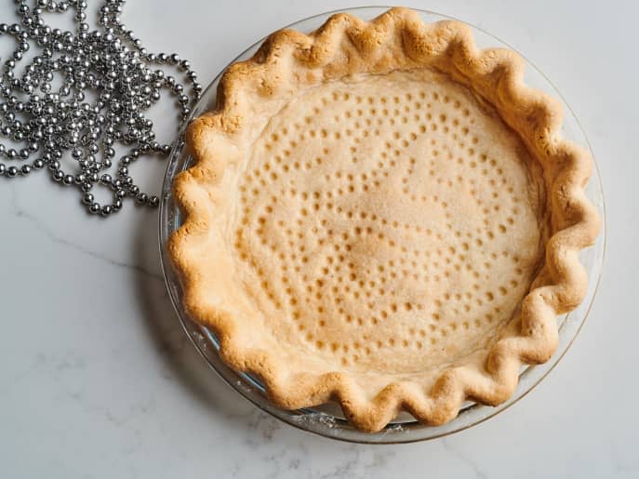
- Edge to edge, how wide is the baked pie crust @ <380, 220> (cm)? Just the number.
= 23.1
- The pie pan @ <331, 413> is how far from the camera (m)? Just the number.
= 0.589
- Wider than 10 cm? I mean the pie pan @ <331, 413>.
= Yes.
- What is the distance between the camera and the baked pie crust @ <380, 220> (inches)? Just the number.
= 23.3
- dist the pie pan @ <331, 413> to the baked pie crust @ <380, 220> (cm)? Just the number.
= 10.8
